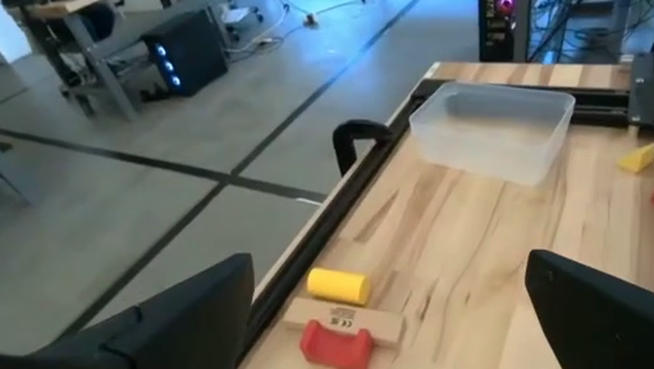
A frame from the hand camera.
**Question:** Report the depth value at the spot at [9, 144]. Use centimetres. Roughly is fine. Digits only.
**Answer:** 346

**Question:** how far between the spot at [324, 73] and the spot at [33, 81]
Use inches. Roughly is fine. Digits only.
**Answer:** 138

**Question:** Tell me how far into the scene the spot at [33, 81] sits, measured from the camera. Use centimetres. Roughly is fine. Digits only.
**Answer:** 466

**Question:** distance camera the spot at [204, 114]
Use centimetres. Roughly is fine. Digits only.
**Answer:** 304

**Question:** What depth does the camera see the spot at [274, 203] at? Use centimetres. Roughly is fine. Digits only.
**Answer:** 203

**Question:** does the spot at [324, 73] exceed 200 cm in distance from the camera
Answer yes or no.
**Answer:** Yes.

